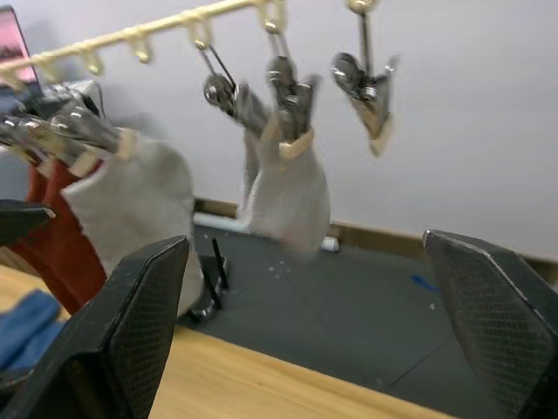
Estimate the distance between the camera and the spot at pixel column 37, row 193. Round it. about 0.28m
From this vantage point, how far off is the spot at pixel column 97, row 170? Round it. about 0.26m
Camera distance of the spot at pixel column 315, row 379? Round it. about 0.34m
